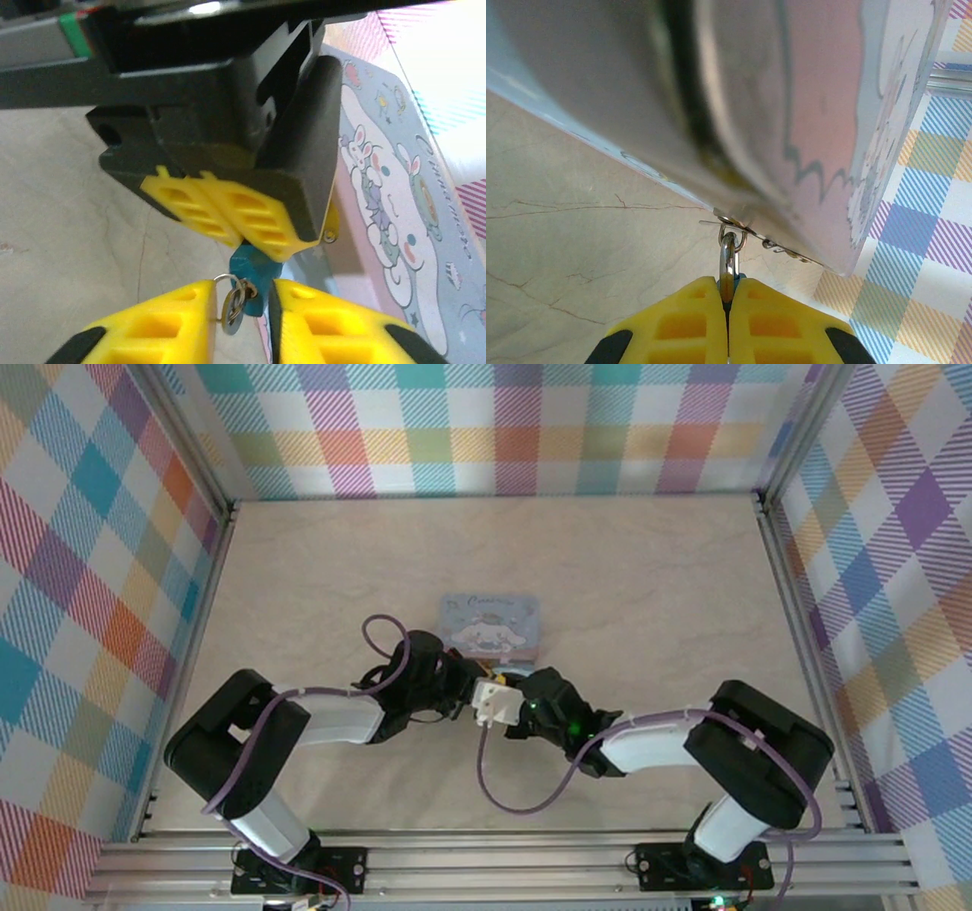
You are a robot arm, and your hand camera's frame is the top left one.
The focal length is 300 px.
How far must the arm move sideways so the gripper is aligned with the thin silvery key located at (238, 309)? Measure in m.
0.002 m to the left.

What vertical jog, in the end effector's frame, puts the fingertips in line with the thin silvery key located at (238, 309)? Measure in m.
0.004 m down.

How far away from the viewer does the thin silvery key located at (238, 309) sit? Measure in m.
0.093 m.

